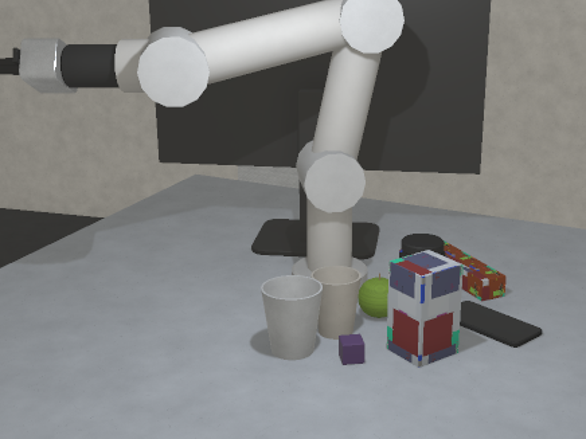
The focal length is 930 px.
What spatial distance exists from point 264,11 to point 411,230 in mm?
491

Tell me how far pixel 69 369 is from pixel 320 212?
0.44 m

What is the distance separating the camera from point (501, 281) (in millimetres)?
1444

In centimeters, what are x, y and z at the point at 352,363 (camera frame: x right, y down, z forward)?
(8.1, 19.4, 125.1)

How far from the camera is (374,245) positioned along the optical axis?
1651 millimetres

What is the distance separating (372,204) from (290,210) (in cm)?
17.0

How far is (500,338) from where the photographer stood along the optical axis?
1.30m

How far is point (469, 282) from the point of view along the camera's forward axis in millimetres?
1462

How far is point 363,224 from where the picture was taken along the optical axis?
1.75m

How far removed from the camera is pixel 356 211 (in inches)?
73.09

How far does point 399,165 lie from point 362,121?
0.835ft

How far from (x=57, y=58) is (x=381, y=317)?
0.58 m

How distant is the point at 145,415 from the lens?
113.9 centimetres

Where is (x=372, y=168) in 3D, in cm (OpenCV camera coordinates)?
(14.1, -9.0, 163.7)

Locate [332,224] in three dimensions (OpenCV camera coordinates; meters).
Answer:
(0.061, 0.008, 1.430)

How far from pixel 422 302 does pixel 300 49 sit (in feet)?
1.29

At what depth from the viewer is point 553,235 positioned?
5.623 ft

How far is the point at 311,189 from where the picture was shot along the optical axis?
1392 millimetres
